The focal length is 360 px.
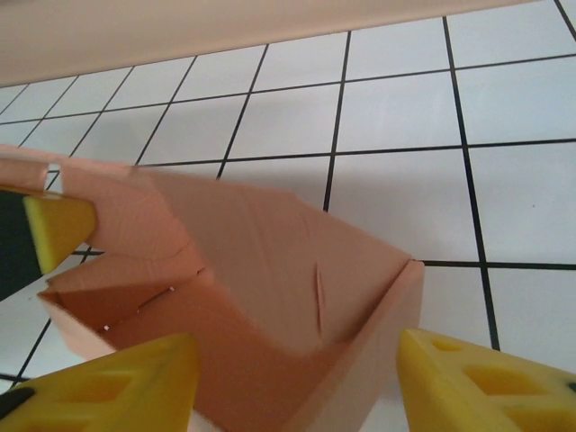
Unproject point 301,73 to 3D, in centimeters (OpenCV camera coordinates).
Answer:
(1.4, -15.6, 37.8)

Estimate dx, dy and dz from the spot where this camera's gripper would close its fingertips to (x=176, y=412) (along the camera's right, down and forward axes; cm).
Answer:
(-2.8, 1.0, -1.2)

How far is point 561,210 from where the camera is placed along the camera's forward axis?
0.217 meters

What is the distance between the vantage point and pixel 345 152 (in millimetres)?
292

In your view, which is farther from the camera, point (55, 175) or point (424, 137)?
point (55, 175)

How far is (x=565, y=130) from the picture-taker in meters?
0.251

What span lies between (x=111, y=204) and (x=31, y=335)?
162 millimetres

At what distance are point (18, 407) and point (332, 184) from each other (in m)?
0.237

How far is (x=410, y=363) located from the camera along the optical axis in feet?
0.276

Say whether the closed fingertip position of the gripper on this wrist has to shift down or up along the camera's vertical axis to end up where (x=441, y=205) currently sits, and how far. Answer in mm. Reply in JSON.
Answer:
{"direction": "up", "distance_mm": 44}

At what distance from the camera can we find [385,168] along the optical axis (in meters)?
0.272

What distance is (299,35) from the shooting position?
0.428 m

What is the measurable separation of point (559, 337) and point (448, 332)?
0.052 meters

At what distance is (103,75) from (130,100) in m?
0.111

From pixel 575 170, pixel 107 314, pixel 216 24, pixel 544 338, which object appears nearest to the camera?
pixel 544 338

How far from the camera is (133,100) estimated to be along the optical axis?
436 mm

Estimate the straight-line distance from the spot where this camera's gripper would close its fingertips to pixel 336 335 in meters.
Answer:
0.035

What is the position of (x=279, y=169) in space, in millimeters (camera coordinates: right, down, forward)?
(-7, -42, 300)

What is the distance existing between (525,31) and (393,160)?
195 millimetres

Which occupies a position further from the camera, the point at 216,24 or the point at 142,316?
the point at 216,24

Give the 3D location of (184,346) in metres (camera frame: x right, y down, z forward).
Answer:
(-0.025, 0.031, 0.086)

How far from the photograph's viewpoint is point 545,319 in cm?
18.4

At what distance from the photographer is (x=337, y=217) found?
0.256 metres

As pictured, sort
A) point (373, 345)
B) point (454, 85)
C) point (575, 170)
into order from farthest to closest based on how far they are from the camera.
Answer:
point (454, 85) → point (575, 170) → point (373, 345)

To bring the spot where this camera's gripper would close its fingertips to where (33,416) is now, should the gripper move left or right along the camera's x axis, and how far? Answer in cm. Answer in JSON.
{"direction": "left", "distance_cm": 4.4}

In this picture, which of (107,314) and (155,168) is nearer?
(107,314)

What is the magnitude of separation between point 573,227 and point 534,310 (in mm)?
62
